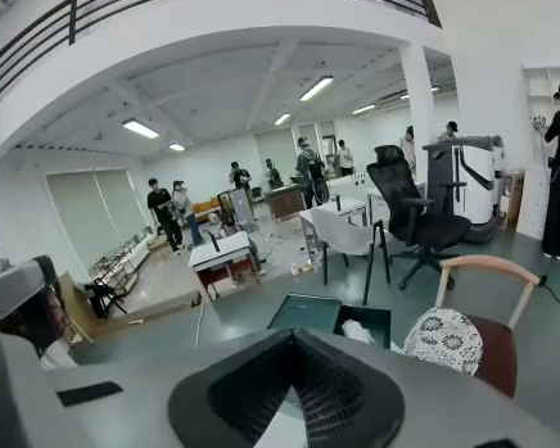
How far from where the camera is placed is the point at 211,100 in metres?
3.242

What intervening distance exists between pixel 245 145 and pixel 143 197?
3601 millimetres

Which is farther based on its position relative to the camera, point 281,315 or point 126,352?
point 126,352

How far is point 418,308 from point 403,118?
6134 millimetres

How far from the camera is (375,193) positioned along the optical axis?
236.1 cm

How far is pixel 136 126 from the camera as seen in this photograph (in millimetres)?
2418

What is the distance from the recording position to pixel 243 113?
444.7 cm

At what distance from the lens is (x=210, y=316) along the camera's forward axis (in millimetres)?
1673

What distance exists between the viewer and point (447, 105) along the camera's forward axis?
355.6 cm

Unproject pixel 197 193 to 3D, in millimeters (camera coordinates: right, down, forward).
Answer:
(-2658, -1001, 6033)

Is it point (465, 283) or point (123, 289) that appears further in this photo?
point (123, 289)

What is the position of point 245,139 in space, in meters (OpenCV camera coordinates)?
(-1.090, -2.683, 5.921)

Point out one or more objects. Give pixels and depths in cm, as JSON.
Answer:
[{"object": "box", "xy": [376, 321], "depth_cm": 37.5}, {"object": "patterned cushion", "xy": [443, 339], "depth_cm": 52.1}]

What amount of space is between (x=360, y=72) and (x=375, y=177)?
9.658 ft

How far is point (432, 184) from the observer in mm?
1739

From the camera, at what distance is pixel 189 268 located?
3.460 metres

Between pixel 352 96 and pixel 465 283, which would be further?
pixel 352 96

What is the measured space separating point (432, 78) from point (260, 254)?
528.8 centimetres
